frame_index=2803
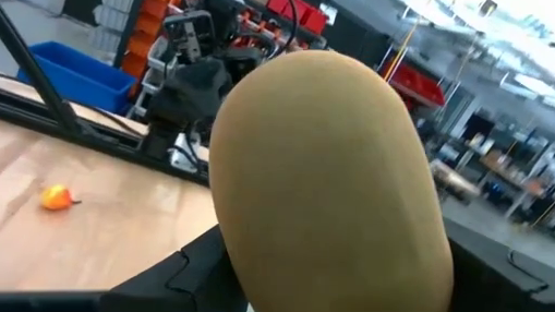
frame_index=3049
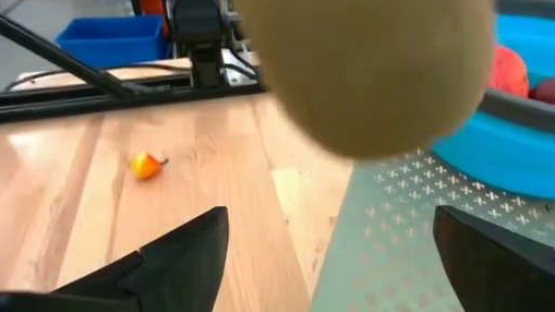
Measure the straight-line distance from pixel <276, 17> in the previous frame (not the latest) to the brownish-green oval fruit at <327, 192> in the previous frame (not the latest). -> 225cm
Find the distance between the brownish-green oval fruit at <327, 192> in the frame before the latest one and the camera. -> 6cm
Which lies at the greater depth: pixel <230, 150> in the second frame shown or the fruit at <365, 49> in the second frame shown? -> pixel <230, 150> in the second frame shown
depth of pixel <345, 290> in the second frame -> 17cm
